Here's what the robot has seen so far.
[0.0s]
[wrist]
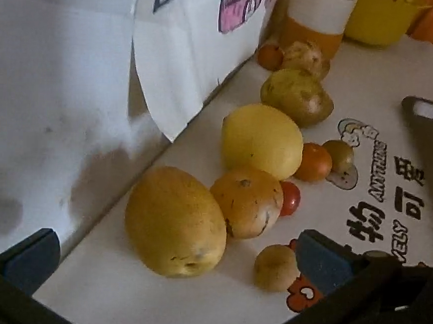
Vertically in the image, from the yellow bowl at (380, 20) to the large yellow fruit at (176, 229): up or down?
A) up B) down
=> B
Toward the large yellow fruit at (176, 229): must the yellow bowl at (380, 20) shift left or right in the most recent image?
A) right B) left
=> B
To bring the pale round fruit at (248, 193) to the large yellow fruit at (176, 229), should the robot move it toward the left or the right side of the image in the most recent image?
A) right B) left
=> B
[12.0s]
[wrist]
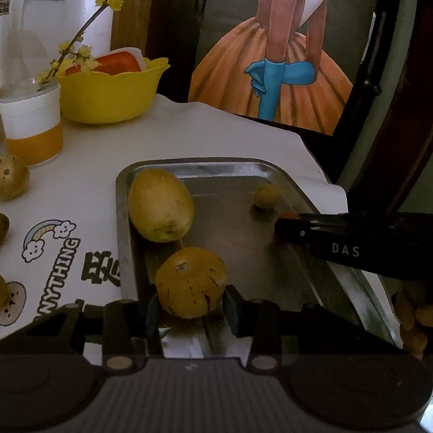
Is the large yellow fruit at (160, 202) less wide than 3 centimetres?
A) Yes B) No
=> B
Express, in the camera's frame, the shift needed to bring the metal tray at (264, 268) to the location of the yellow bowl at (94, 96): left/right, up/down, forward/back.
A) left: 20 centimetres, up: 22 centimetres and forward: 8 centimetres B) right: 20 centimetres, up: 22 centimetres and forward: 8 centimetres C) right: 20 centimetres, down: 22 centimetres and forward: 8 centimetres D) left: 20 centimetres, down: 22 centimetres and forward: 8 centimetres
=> A
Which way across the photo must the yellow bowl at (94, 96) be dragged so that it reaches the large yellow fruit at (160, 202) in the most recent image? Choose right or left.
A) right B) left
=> A
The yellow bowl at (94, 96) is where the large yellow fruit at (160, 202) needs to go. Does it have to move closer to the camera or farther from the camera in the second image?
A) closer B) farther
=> B
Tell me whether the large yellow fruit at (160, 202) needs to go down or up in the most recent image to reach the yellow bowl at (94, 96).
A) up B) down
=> A
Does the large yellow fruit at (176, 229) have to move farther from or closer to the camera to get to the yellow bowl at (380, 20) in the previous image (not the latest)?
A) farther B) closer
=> A
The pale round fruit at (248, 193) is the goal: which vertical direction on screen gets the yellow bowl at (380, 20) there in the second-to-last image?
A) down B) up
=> A
